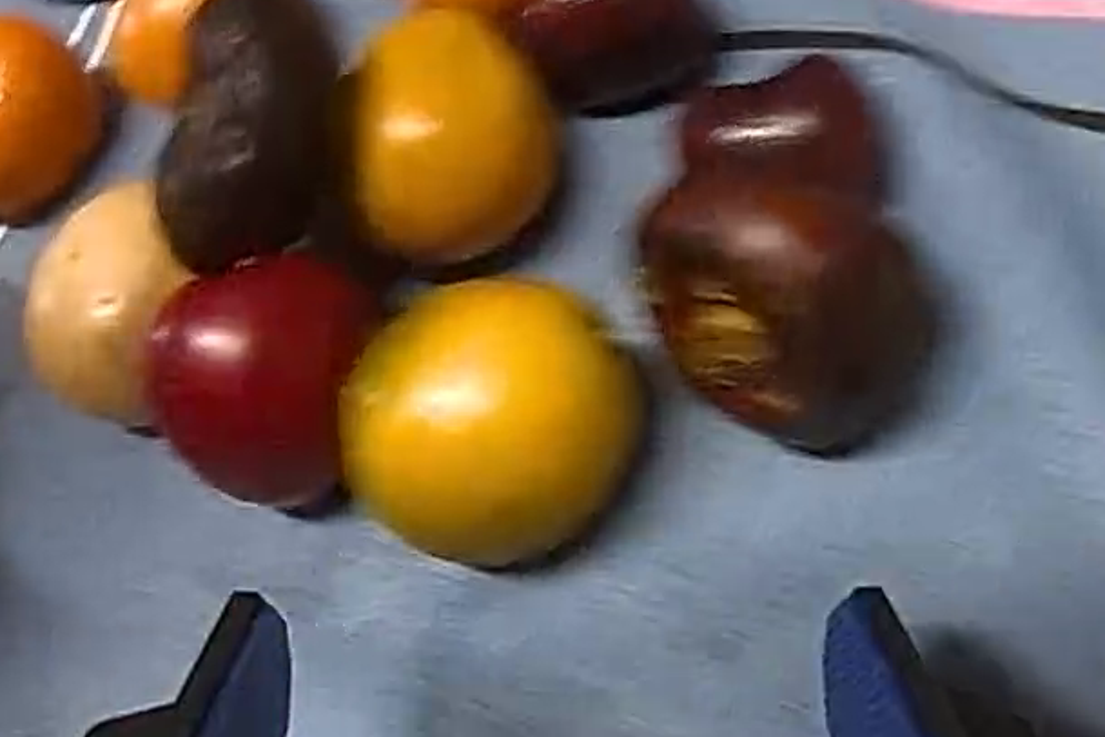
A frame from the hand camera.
the yellow fruit seen at 490,418 grasp width - 0.04 m
range to the red speckled fruit seen at 260,345 - 0.16 m
